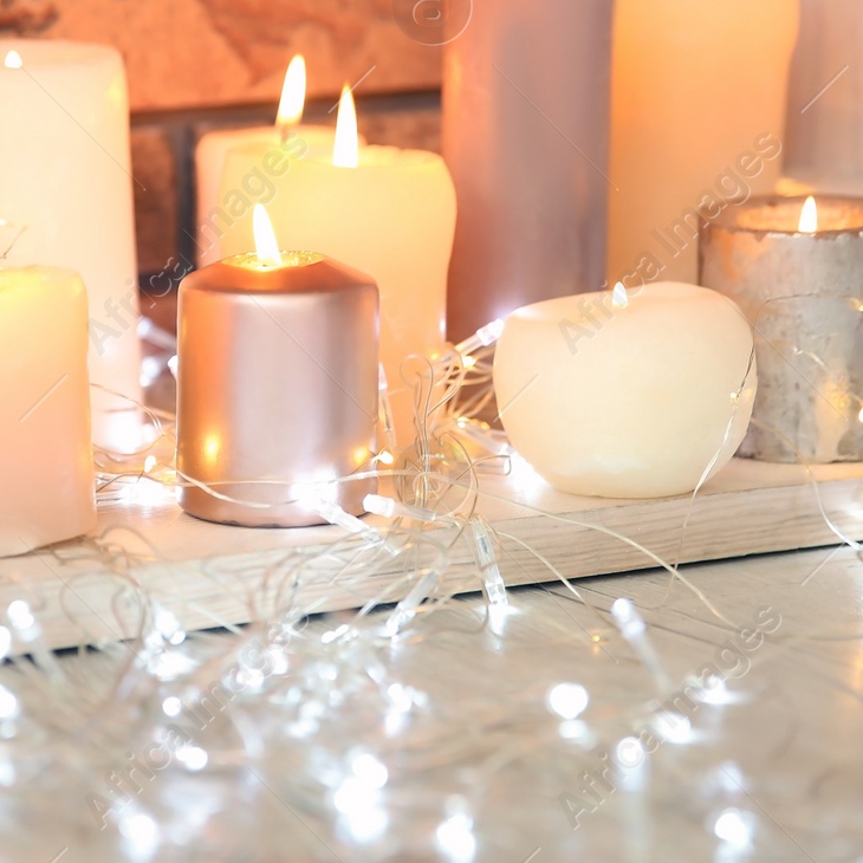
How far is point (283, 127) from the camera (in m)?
0.92
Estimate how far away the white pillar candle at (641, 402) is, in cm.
80.2
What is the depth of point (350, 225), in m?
0.87
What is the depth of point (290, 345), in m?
0.77
